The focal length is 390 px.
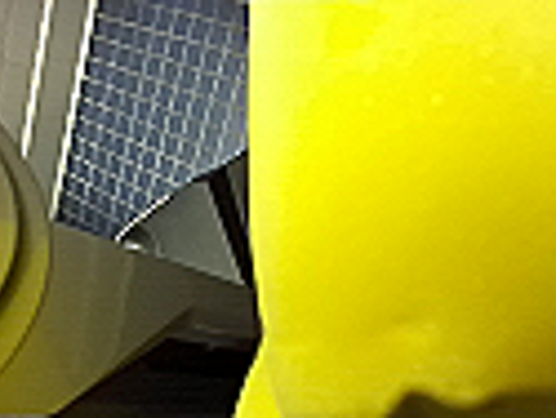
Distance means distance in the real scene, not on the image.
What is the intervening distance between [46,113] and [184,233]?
25.90 inches

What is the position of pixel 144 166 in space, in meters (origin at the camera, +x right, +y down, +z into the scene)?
(-0.314, -0.100, 0.929)

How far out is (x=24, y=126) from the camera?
929 millimetres

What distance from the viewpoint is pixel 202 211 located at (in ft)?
1.723

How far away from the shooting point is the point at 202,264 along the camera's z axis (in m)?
0.522

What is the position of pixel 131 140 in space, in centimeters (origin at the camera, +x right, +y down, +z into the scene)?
(-34.8, -16.4, 93.7)

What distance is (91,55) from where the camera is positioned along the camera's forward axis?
0.967 m

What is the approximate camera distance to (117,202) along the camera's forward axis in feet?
3.212

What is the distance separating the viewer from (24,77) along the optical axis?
890mm

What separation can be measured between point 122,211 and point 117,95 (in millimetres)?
279

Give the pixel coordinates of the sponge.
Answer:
(464,202)

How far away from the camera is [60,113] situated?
0.980 metres

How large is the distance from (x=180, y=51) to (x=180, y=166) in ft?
0.817

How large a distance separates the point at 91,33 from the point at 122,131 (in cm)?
25.2

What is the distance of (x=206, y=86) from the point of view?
0.828 meters
